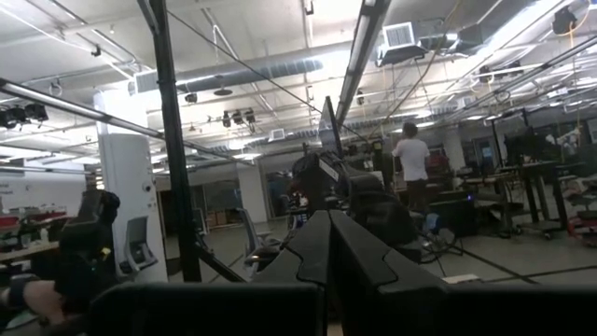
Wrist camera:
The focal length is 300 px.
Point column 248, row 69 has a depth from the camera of 329 cm.
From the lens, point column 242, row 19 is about 298 cm away.
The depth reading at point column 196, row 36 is 310 cm.
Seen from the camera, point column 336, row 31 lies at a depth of 337 cm.
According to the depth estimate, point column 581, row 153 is 360 cm from the camera.
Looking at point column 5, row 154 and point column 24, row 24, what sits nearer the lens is point column 24, row 24.
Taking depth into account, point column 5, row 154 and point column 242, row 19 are 422 cm apart.
